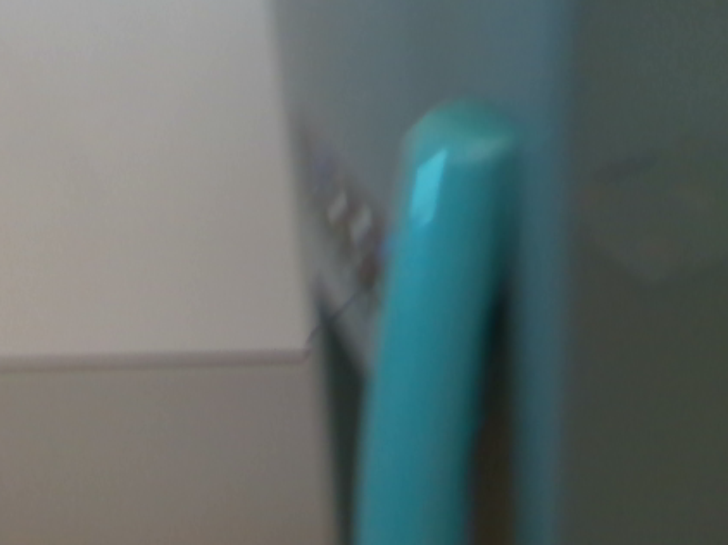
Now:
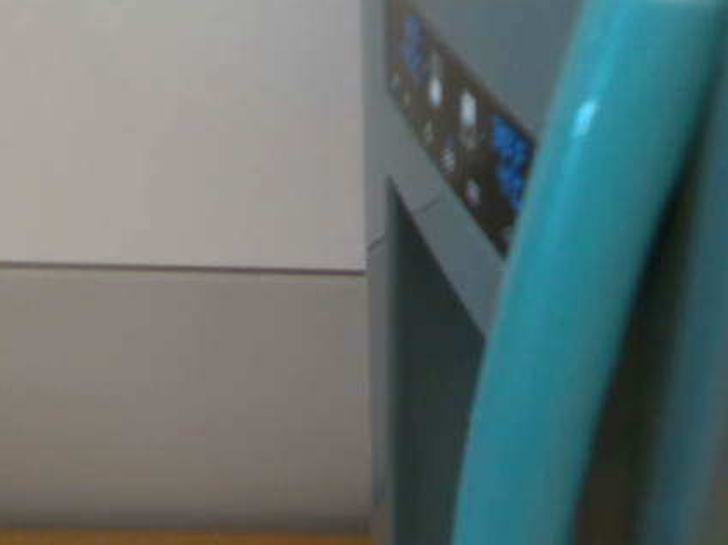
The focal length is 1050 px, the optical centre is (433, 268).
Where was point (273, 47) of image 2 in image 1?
[218, 158]
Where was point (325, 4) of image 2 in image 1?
[264, 117]
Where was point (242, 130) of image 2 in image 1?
[193, 234]
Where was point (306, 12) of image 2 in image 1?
[247, 126]
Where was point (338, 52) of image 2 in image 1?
[279, 159]
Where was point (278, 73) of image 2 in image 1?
[224, 181]
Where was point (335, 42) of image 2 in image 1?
[275, 150]
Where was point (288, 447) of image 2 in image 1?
[254, 533]
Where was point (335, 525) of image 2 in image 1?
out of view
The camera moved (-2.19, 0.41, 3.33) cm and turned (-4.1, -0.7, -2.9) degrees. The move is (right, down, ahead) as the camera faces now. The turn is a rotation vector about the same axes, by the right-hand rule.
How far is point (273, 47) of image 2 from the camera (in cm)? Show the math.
Same point in image 1: (218, 158)
Lens distortion: small
Without the rotation = (218, 158) rotated by (4.1, 0.7, 2.9) degrees = (237, 71)
Shift in x = 237 − 273 = -36 px
Pixels from centre = 237 − 433 = -196 px
Depth = (focal length × move right − pixels from centre × move ahead) / shift = (1050 × (-2.19) − (-196) × 3.33) / (-36) = (-2299.5 − (-652.68)) / (-36) = -1646.82 / (-36) = 45.7 cm
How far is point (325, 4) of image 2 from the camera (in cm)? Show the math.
Same point in image 1: (264, 117)
Lens distortion: small
Without the rotation = (264, 117) rotated by (4.1, 0.7, 2.9) degrees = (285, 32)
Shift in x = 285 − 325 = -40 px
Pixels from centre = 285 − 433 = -148 px
Depth = (focal length × move right − pixels from centre × move ahead) / shift = (1050 × (-2.19) − (-148) × 3.33) / (-40) = (-2299.5 − (-492.84)) / (-40) = -1806.66 / (-40) = 45.2 cm
